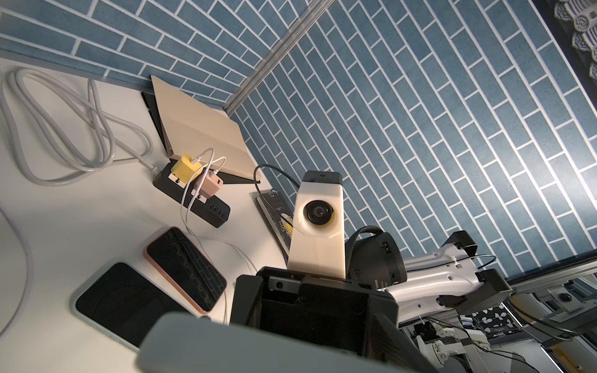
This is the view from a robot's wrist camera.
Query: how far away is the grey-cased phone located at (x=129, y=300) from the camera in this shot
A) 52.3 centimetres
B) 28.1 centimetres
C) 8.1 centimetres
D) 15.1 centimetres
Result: B
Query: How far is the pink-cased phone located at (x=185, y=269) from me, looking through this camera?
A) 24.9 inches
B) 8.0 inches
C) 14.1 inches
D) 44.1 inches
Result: C
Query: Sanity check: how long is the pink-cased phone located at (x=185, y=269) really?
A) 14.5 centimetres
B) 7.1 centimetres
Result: A
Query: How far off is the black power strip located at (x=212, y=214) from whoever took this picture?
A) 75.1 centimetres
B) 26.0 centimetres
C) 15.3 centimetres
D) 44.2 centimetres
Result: D
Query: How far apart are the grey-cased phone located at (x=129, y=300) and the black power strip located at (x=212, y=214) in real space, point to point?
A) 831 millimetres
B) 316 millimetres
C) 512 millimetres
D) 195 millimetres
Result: D
